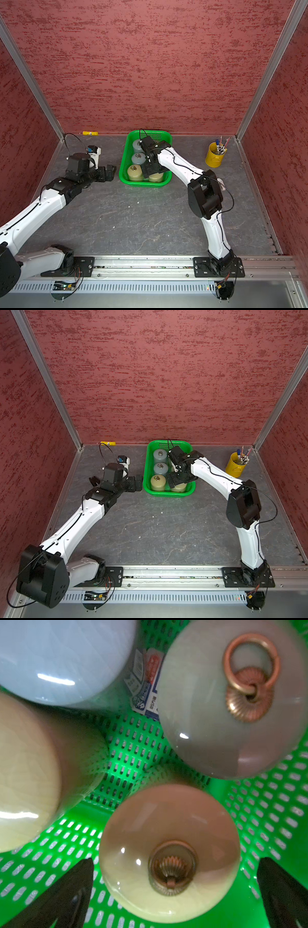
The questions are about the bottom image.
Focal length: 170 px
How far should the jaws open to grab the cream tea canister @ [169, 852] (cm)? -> Approximately 7.5 cm.
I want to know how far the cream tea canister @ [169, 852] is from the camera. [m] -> About 0.083 m from the camera.
